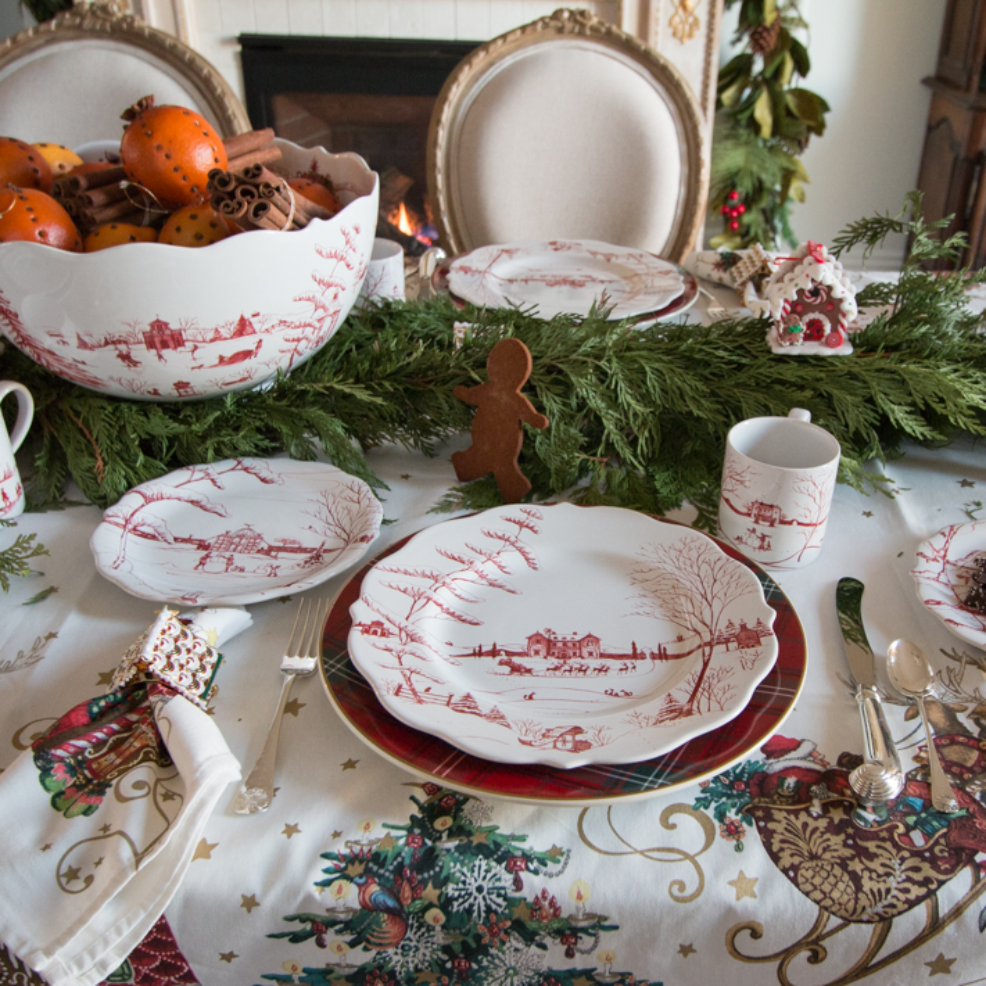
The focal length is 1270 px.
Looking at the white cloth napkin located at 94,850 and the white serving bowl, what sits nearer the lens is the white cloth napkin.
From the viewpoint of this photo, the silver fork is 90 cm away.
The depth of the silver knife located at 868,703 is 87 cm.
